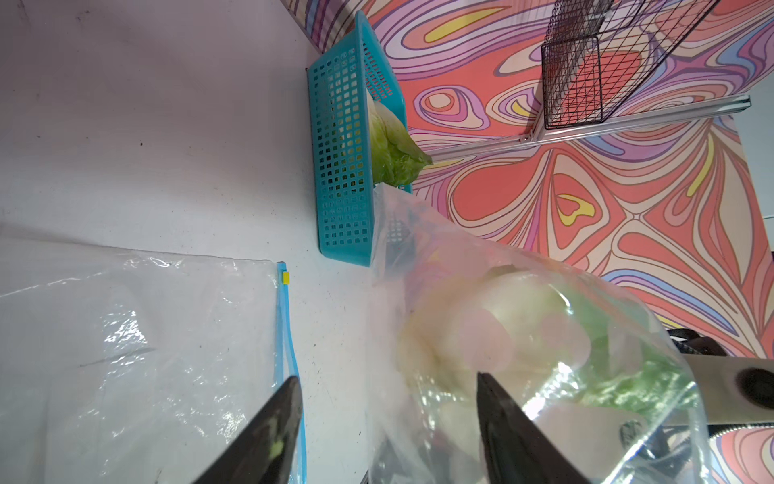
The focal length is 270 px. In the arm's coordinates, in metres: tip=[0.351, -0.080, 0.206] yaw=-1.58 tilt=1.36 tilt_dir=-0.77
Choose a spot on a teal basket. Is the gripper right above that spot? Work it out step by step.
Teal basket: pixel (353, 66)
Going straight down, the gripper lands at: (59, 371)
Offset right in the picture ≈ 0.155 m
Offset up in the picture ≈ 0.346 m
Picture right, in the arm's axes = (cos(yaw), sin(yaw)) = (cos(-1.58), sin(-1.58)) = (-0.009, -1.000)
Picture up, in the arm's axes = (-sin(yaw), cos(yaw)) = (1.000, -0.009)
Move = offset right * picture right + offset up * picture up = 0.155 * (-0.009, -1.000) + 0.346 * (1.000, -0.009) = (0.345, -0.158) m
New position = tip + move = (0.351, -0.080) + (0.345, -0.158) = (0.696, -0.238) m
Distance to move = sqrt(0.345^2 + (-0.158)^2) = 0.379 m
Lined up (within 0.02 m)? 0.379 >= 0.02, so no
